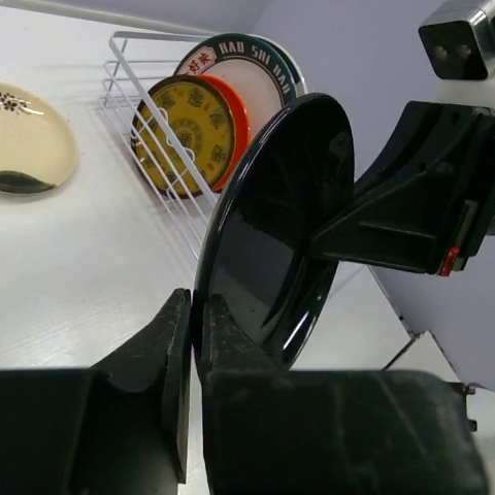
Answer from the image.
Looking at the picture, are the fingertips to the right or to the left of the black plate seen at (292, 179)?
left
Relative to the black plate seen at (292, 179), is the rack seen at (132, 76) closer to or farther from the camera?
farther
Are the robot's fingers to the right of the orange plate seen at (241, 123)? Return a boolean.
false
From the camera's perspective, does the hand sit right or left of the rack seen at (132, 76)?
right
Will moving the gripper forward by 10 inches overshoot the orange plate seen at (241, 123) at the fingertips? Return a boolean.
false
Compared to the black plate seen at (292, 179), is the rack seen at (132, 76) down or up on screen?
up
